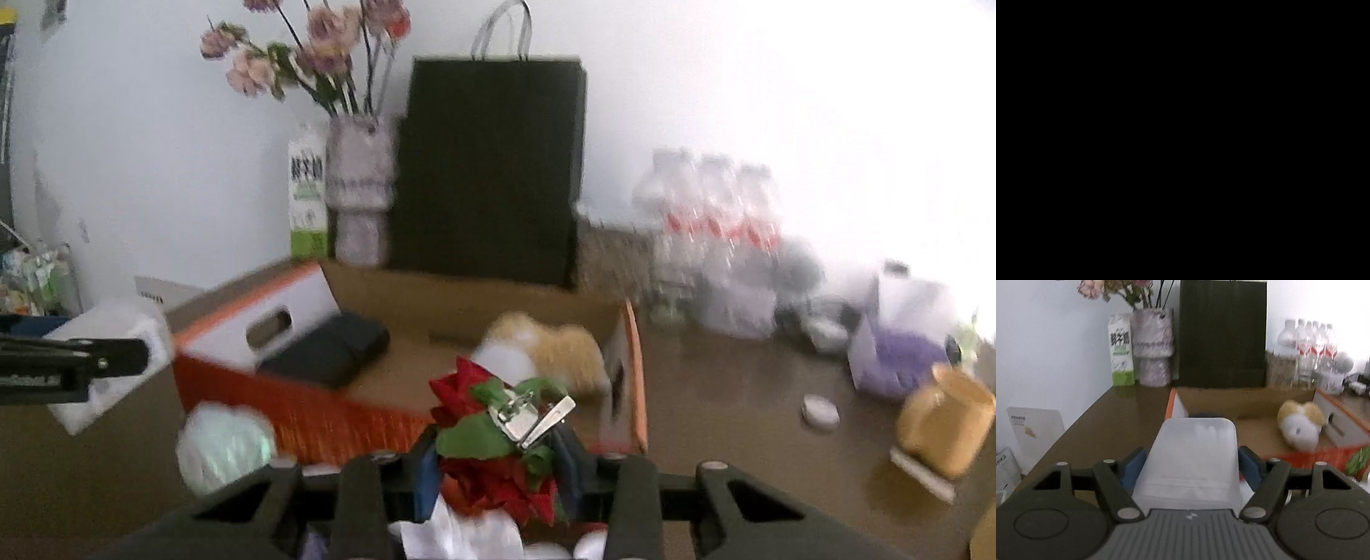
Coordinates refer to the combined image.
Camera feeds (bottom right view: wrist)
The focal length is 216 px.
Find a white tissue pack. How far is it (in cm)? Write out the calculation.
Location: (1192, 458)
Edges: (1143, 466), (1238, 465)
Apparent span = sqrt((1238 - 1143)^2 + (466 - 465)^2) = 95 px
Real span ≈ 5.7 cm
Distance from the camera = focal length * real span / apparent span = 216 * 5.7 / 95 = 13.0 cm
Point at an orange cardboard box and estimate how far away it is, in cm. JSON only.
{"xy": [1350, 432], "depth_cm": 31.3}
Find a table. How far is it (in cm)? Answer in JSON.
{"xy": [1102, 423], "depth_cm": 45.4}
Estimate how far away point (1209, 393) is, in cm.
44.2
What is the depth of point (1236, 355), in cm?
61.4
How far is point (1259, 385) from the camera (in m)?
0.638
